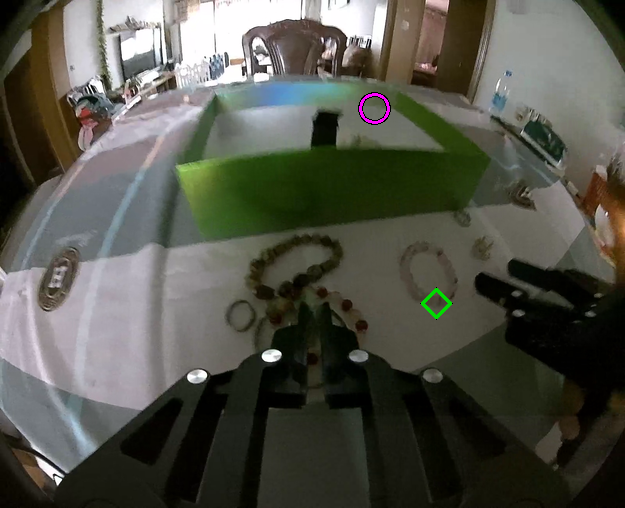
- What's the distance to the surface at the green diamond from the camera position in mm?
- 163 mm.
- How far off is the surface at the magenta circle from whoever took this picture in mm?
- It's 316 mm away.
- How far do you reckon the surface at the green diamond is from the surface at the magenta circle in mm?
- The distance is about 298 mm.
